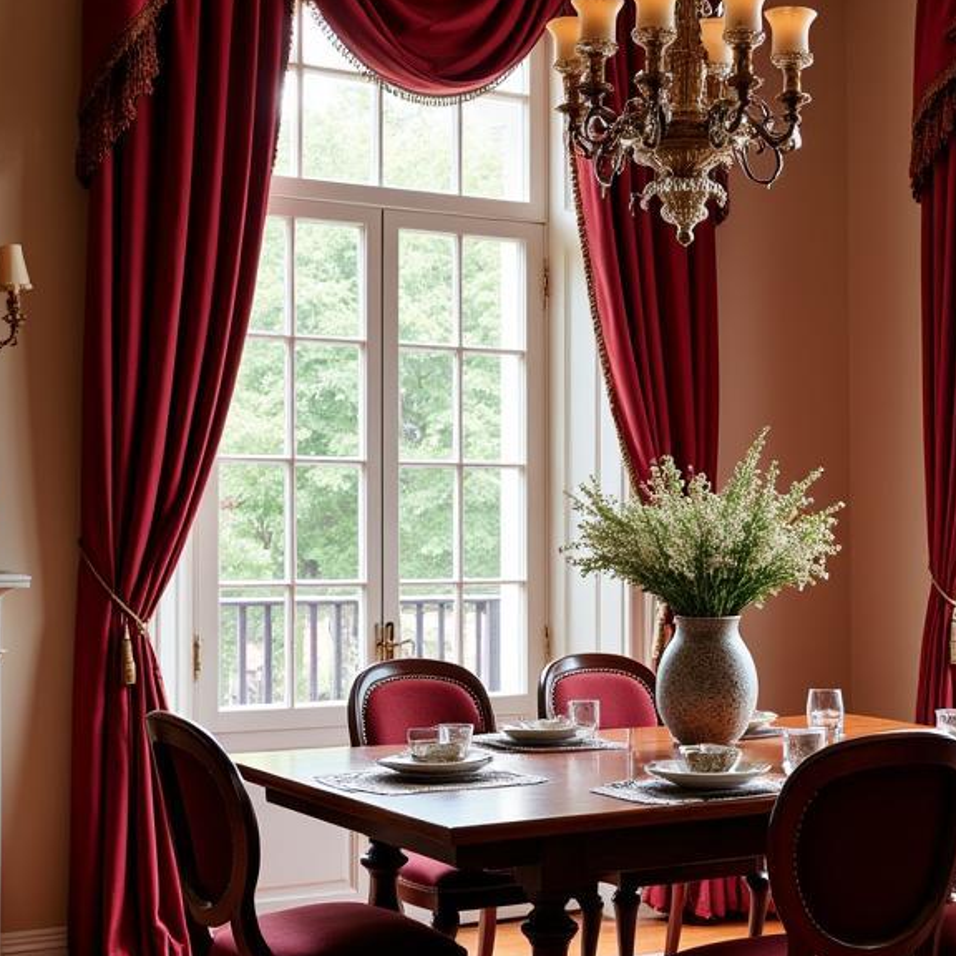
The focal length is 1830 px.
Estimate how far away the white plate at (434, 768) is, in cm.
386.7
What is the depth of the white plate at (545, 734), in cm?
442.2
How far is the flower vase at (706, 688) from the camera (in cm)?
414.1
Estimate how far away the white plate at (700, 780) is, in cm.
369.3
